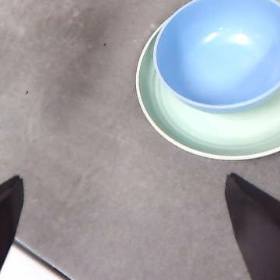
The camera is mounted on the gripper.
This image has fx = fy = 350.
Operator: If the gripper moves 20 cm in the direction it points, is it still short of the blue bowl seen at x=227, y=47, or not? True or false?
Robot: true
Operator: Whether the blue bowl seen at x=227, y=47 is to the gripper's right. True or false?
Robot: true
